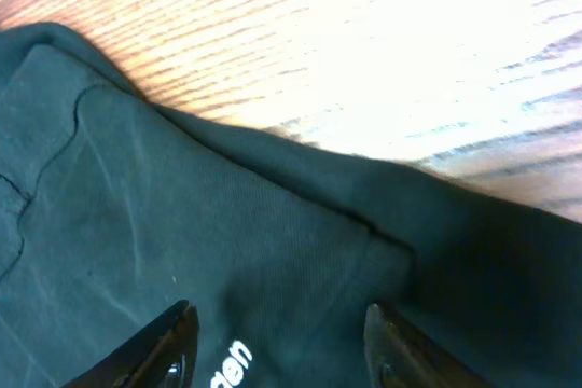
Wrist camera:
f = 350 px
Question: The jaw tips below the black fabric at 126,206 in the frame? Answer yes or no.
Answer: yes

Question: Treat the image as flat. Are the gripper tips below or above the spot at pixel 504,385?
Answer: above

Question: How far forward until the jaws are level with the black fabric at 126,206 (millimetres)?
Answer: 57 millimetres

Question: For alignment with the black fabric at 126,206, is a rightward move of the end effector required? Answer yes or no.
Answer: no

